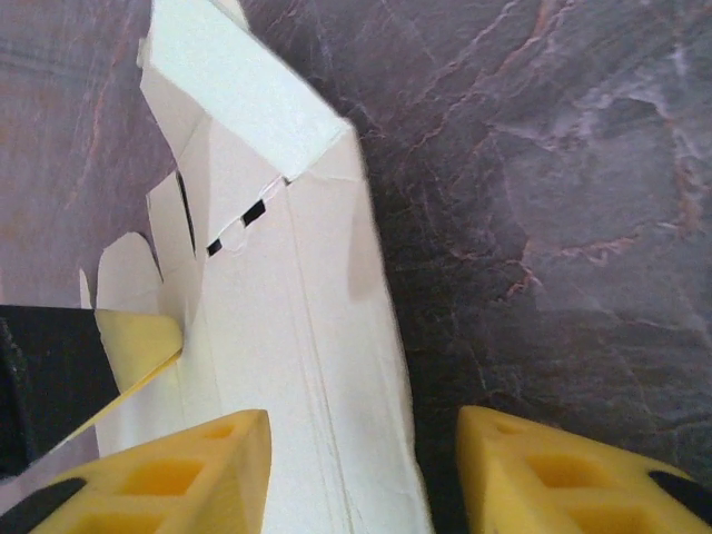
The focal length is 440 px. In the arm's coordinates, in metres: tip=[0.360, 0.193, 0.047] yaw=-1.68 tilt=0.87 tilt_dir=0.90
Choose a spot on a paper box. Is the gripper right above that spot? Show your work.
Paper box: pixel (268, 273)
Going straight down, the gripper lands at: (440, 394)
Gap right in the picture ≈ -0.062 m
Gap up in the picture ≈ 0.030 m
Picture right, in the arm's axes = (cos(yaw), sin(yaw)) = (cos(-1.68), sin(-1.68)) = (-0.109, -0.994)
Picture up, in the arm's axes = (-sin(yaw), cos(yaw)) = (0.994, -0.109)
Move = gap right × picture right + gap up × picture up = -0.062 × (-0.109, -0.994) + 0.030 × (0.994, -0.109) = (0.037, 0.058) m
Goal = tip + move = (0.360, 0.193) + (0.037, 0.058) = (0.397, 0.251) m
Length of the move = √(0.037² + 0.058²) = 0.069 m
Lined up (within 0.02 m)? 0.069 ≥ 0.02, so no
